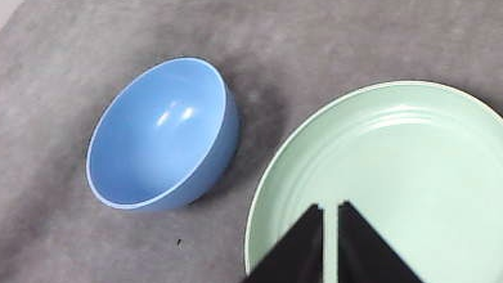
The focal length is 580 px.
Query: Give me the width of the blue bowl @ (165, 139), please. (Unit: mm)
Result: I'd say 131 millimetres.
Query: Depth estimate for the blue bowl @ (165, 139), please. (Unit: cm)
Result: It's roughly 52.3 centimetres from the lens.
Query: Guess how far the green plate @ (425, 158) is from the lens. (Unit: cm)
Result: The camera is 40.6 centimetres from the green plate @ (425, 158).
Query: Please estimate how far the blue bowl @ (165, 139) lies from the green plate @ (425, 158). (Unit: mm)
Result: Looks like 245 millimetres.
